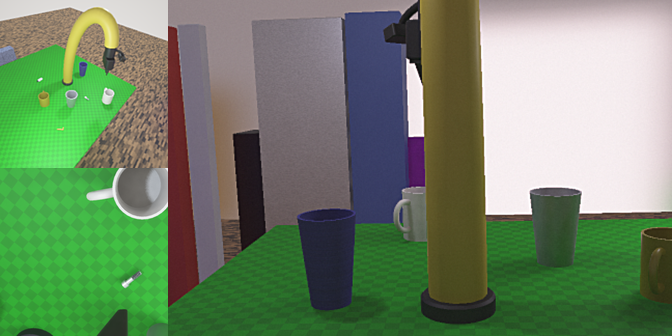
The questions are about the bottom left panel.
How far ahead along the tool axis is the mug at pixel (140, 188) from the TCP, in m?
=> 0.244
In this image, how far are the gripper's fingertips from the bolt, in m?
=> 0.253
